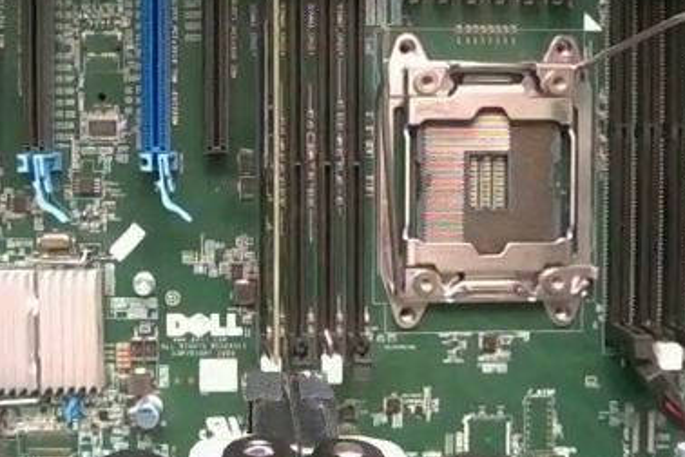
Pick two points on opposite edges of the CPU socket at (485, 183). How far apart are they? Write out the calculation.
Real size ~ 8.3 cm
Edges: (482, 64), (488, 301)
Size in the image = sqrt((488 - 482)**2 + (301 - 64)**2) = 237 px
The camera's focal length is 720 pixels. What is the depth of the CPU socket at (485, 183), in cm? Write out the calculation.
Depth = focal length * real size / size in the image = 720 * 8.3 / 237 = 25.2 cm
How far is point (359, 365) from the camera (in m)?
0.235
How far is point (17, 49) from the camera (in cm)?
24.9
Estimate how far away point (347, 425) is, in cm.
25.4
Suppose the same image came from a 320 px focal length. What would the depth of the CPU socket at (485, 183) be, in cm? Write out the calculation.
Depth = focal length * real size / size in the image = 320 * 8.3 / 237 = 11.2 cm
